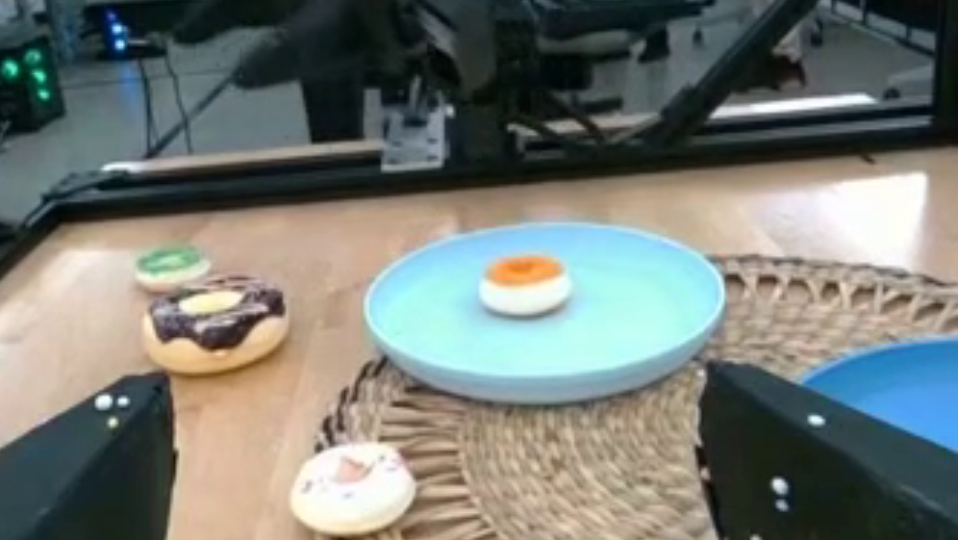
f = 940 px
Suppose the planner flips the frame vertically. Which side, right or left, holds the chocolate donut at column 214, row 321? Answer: left
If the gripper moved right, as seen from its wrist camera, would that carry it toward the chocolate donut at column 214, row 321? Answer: no
